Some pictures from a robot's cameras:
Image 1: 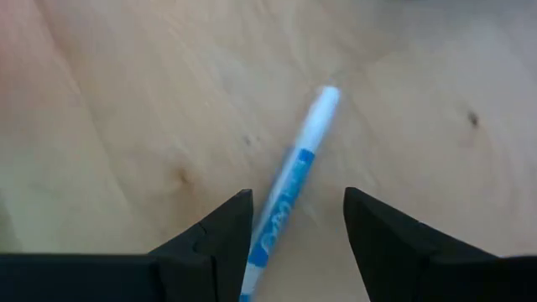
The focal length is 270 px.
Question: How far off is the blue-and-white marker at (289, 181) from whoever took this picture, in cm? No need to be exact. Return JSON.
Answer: {"answer_cm": 11}

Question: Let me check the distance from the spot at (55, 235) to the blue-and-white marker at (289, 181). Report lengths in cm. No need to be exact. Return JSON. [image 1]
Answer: {"answer_cm": 10}

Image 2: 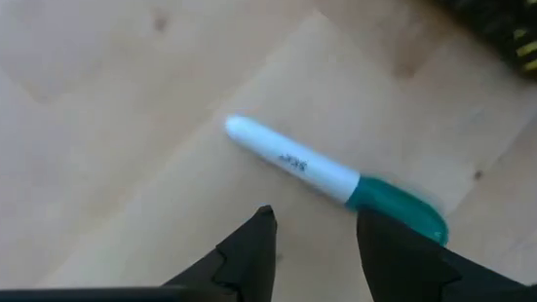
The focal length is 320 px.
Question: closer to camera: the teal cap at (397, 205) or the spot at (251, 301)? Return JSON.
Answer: {"answer": "spot at (251, 301)"}

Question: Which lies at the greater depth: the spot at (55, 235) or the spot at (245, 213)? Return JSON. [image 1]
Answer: {"answer": "spot at (55, 235)"}

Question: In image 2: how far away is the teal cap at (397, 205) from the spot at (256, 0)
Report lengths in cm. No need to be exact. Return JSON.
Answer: {"answer_cm": 10}

